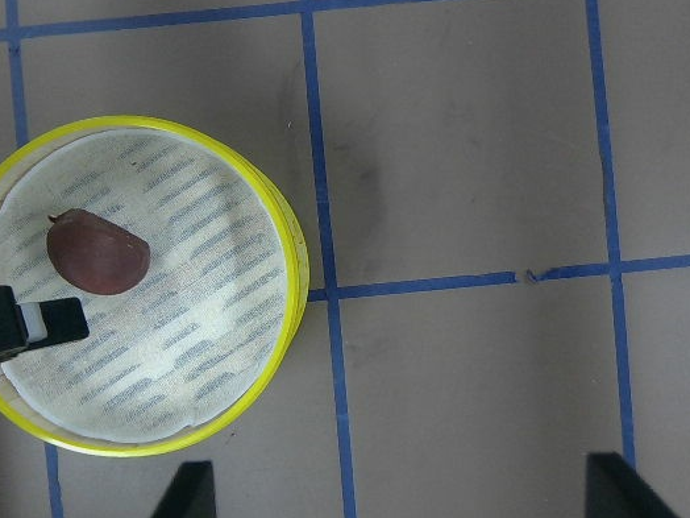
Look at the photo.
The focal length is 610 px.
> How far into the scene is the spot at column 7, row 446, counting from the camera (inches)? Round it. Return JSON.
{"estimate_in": 20}
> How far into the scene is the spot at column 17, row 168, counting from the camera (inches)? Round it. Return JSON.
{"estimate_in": 15}
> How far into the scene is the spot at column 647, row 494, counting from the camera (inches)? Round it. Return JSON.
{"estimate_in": 5}
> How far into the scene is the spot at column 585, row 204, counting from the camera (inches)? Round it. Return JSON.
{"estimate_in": 20}
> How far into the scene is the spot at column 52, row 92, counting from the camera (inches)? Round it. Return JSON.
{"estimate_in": 20}
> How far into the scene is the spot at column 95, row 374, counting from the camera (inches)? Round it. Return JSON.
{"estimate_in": 17}
